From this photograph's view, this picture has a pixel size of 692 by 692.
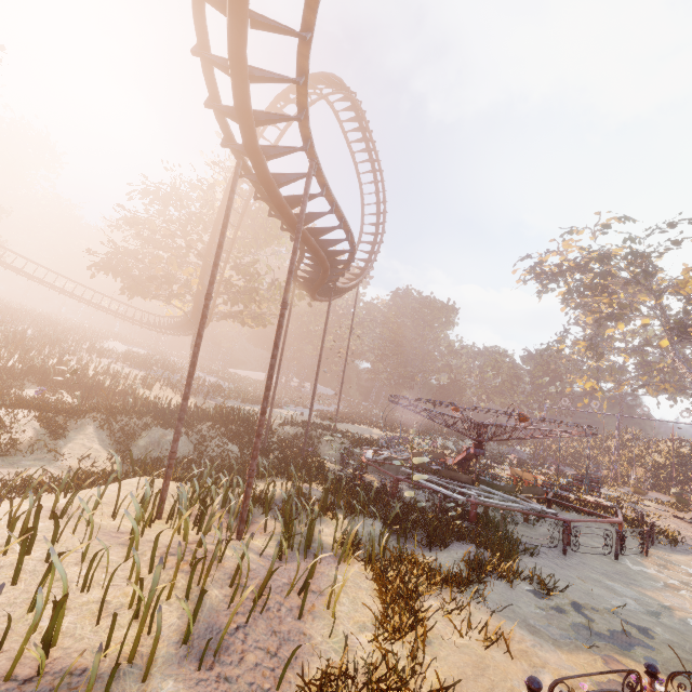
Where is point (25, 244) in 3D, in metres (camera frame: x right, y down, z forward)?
(-61.73, -19.47, 66.62)

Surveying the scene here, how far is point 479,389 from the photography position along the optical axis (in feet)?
253

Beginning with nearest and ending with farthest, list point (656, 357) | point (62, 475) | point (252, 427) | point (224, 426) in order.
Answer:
point (62, 475)
point (224, 426)
point (252, 427)
point (656, 357)

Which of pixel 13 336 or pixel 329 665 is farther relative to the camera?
pixel 13 336

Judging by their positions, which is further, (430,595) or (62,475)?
(62,475)

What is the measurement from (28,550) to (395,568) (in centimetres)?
712

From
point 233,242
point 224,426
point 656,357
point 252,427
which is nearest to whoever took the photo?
point 224,426

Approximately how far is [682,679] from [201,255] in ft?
85.6

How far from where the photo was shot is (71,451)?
12.0 meters

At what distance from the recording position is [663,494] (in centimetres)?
2977

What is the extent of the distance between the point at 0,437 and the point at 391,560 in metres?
12.2

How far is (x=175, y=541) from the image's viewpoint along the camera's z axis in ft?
21.9

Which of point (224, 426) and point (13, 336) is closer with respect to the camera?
point (224, 426)

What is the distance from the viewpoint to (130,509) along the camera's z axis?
26.7ft

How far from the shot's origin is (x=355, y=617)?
632cm

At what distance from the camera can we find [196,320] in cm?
3034

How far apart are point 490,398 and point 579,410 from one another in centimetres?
4531

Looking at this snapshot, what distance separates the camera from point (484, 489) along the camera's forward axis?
14156 millimetres

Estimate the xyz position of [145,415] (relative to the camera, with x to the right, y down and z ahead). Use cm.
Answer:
(-898, 312, 1548)

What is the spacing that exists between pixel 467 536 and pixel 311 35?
13.3m

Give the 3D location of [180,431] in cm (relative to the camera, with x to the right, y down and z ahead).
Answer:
(-406, 210, 847)

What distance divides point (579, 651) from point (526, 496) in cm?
917

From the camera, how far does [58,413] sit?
43.7ft
